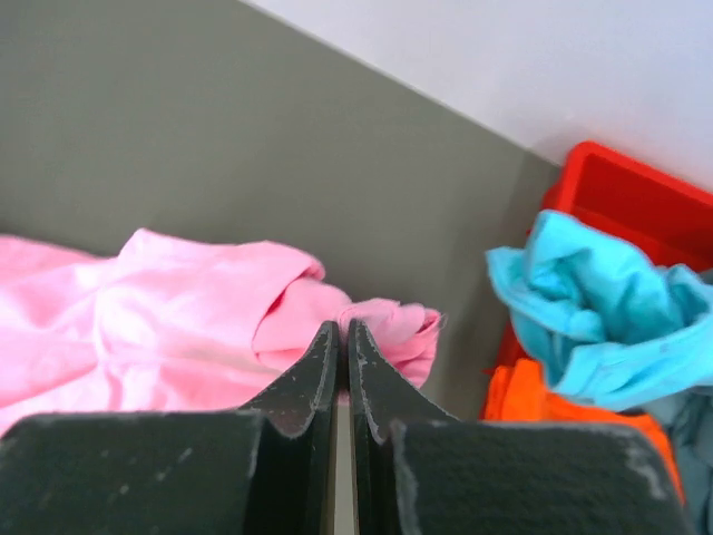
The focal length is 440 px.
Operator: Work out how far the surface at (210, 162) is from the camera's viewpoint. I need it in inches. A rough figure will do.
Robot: 16
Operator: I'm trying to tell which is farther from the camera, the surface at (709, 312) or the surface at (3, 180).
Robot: surface at (3, 180)
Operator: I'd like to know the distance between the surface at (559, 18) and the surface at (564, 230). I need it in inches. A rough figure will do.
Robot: 7
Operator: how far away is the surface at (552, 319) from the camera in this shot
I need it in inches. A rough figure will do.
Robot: 11
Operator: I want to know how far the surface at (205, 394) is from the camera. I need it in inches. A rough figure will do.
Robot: 12
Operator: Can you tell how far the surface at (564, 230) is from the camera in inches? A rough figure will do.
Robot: 11
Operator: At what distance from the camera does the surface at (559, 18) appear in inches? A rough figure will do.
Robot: 13
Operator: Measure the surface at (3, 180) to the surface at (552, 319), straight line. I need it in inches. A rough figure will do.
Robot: 18
